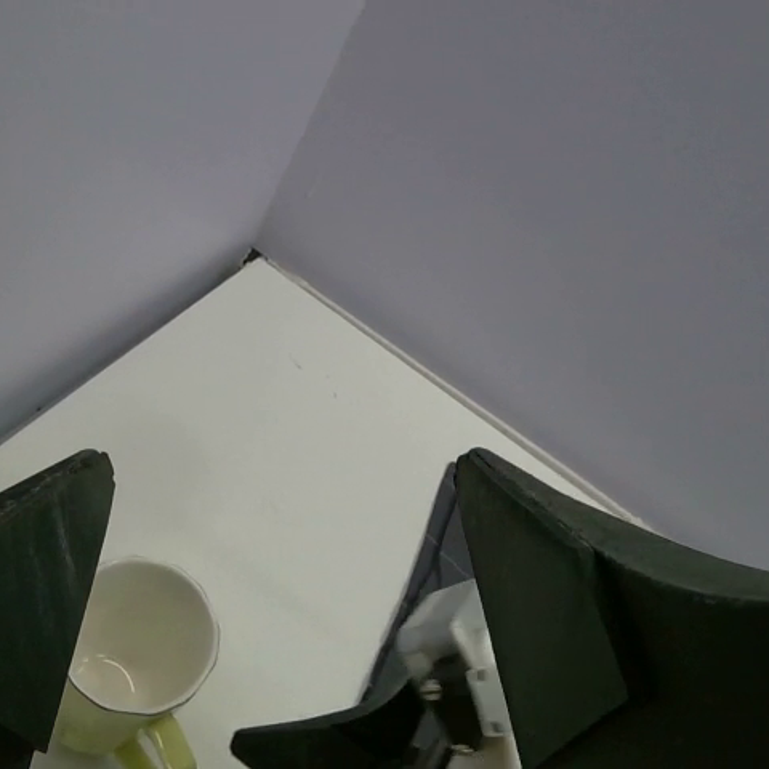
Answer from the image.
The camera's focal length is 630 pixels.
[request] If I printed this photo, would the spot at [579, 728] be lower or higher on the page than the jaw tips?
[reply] In the photo, the spot at [579, 728] appears lower than the jaw tips.
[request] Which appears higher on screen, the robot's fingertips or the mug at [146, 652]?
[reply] The robot's fingertips are higher in the image.
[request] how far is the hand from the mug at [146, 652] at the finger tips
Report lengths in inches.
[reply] Something like 11.1 inches.
